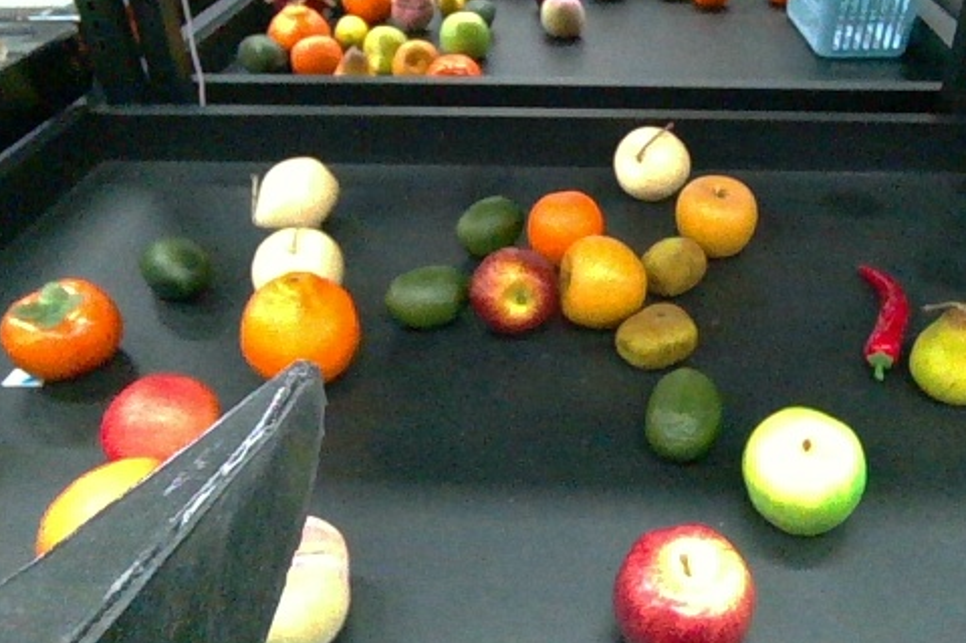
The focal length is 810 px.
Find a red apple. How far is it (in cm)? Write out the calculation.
Position in the image: (684, 599)
Opposite edges: (614, 601), (755, 601)
Size in pixels = 755 − 614 = 141 px
Real size ≈ 8.1 cm
Distance from the camera = focal length × real size ÷ size in pixels = 810 × 8.1 ÷ 141 = 46.5 cm
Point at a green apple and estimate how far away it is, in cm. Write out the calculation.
Position in the image: (805, 468)
Opposite edges: (747, 443), (859, 499)
Size in pixels = √((859 − 747)² + (499 − 443)²) = 125 px
Real size ≈ 8.0 cm
Distance from the camera = focal length × real size ÷ size in pixels = 810 × 8.0 ÷ 125 = 51.8 cm
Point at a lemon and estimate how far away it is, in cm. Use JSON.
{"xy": [85, 494], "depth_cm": 48.4}
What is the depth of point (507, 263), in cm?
72.2
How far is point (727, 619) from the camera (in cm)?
44.4
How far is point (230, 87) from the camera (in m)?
1.09
